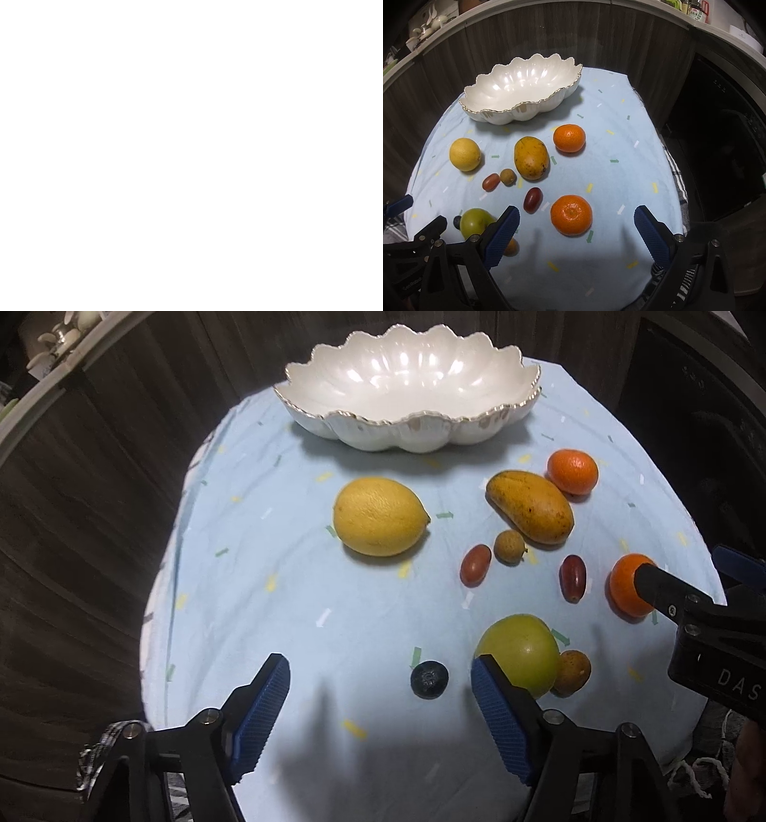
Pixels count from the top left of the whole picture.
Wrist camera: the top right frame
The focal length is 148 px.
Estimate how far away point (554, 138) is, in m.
0.211
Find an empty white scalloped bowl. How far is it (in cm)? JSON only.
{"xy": [524, 91], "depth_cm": 32.4}
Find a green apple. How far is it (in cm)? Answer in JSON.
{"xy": [475, 223], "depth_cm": 12.4}
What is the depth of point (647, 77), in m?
0.540
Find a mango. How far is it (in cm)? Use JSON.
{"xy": [531, 158], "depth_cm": 18.2}
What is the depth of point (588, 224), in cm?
14.7
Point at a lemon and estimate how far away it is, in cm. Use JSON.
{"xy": [465, 154], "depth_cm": 17.6}
